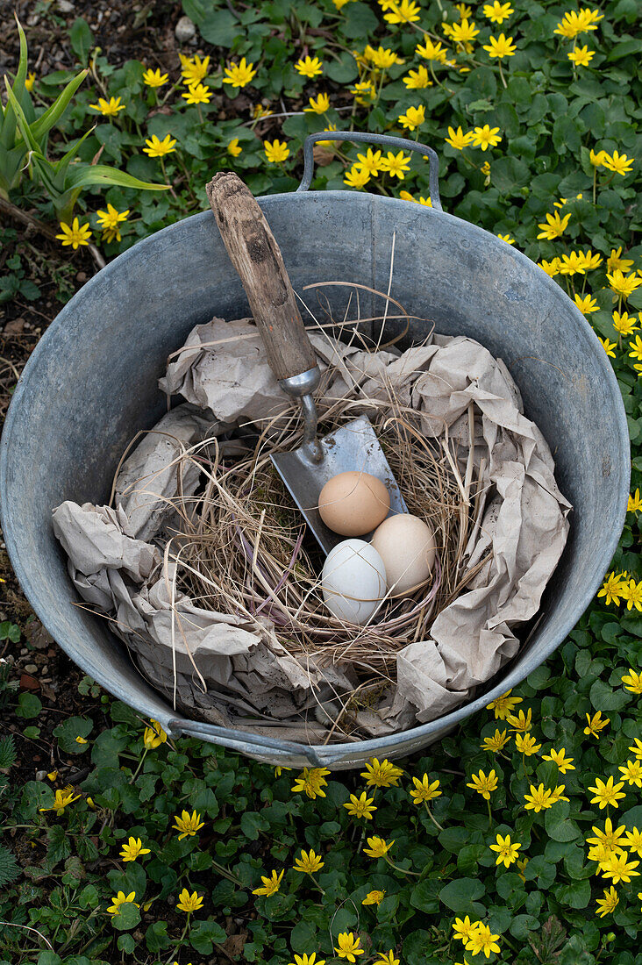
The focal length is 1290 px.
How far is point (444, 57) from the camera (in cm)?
103.0
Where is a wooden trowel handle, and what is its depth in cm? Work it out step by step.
Pixel: (261, 274)
Edges: (221, 172), (298, 375)
Apparent size = √((298 − 221)² + (375 − 172)²) = 217 px
Actual size ≈ 13.6 cm
Depth = focal length × actual size ÷ apparent size = 1290 × 13.6 ÷ 217 = 80.8 cm
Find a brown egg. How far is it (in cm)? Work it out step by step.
Pixel: (404, 552)
Edges: (401, 512), (409, 594)
Apparent size = √((409 − 401)² + (594 − 512)²) = 82 px
Actual size ≈ 5.3 cm
Depth = focal length × actual size ÷ apparent size = 1290 × 5.3 ÷ 82 = 83.4 cm
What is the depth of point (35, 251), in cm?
101.0
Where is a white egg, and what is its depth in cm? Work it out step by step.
Pixel: (353, 581)
Edges: (353, 623), (354, 539)
Apparent size = √((354 − 353)² + (623 − 539)²) = 84 px
Actual size ≈ 5.3 cm
Depth = focal length × actual size ÷ apparent size = 1290 × 5.3 ÷ 84 = 81.4 cm
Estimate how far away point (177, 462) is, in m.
0.86
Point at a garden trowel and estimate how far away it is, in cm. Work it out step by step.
Pixel: (294, 360)
Edges: (221, 172), (340, 539)
Apparent size = √((340 − 221)² + (539 − 172)²) = 386 px
Actual size ≈ 24.9 cm
Depth = focal length × actual size ÷ apparent size = 1290 × 24.9 ÷ 386 = 83.2 cm
